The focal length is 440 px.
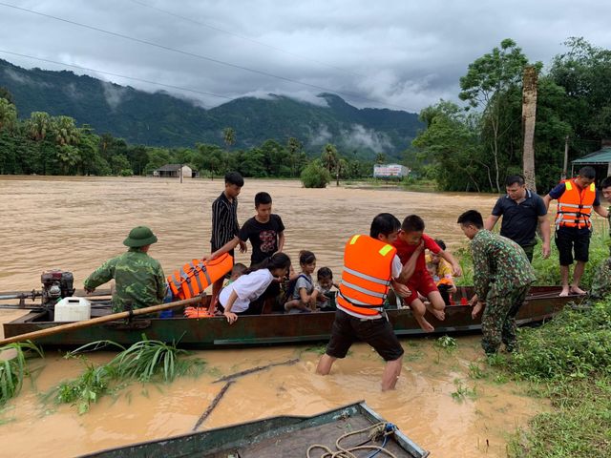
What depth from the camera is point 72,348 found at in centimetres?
477

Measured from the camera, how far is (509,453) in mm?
3168

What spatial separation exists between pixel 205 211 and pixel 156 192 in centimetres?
1675

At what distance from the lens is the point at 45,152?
6206 cm

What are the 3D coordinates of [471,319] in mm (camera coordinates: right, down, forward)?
(2065, 1125, 5520)

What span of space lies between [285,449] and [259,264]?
2609mm

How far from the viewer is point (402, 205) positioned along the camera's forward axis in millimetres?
27484

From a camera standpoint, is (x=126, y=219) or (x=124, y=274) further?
(x=126, y=219)

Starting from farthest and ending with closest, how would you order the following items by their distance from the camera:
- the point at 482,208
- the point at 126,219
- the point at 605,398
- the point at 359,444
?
the point at 482,208 > the point at 126,219 > the point at 605,398 > the point at 359,444

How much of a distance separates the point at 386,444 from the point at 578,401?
2024 millimetres

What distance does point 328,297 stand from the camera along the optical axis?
19.8 feet

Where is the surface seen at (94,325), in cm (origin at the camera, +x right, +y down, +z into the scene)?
(-217, 99, 454)

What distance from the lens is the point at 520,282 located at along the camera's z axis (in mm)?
4344

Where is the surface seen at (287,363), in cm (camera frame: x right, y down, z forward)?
(-19, 147, 487)

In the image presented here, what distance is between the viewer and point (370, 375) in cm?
461

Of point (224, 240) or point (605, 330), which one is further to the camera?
point (224, 240)

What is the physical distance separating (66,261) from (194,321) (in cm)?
699

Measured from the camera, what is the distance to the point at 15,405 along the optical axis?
12.8ft

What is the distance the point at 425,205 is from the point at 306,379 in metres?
23.9

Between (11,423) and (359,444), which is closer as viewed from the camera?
(359,444)

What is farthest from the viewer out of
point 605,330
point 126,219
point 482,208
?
point 482,208

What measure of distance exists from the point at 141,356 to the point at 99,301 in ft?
5.23

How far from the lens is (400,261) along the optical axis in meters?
4.00
